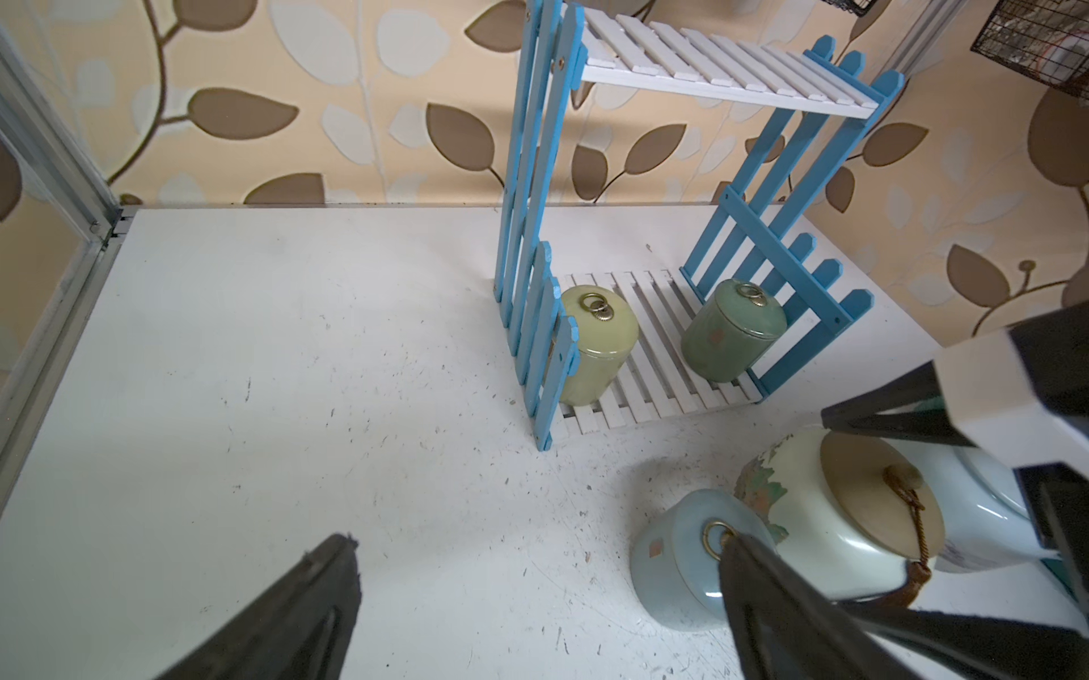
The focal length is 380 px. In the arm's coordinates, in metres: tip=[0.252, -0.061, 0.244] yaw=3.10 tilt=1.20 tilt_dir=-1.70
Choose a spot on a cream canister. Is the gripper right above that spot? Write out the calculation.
Cream canister: at (842, 518)
Going straight down, the gripper lands at: (474, 645)
Error right in the picture ≈ 0.260 m
Error up in the picture ≈ 0.067 m
Picture right, in the arm's axes = (cos(yaw), sin(yaw)) = (cos(3.10), sin(3.10)) = (-0.999, 0.042)
Picture up, in the arm's axes = (-sin(yaw), cos(yaw)) = (-0.042, -0.999)
Move = error right * picture right + error up * picture up = 0.260 * (-0.999, 0.042) + 0.067 * (-0.042, -0.999) = (-0.263, -0.056) m
Goal = tip + move = (0.252, -0.061) + (-0.263, -0.056) = (-0.011, -0.117) m
Distance to move = sqrt((-0.263)^2 + (-0.056)^2) = 0.269 m
Lined up (within 0.02 m)? 0.269 >= 0.02, so no
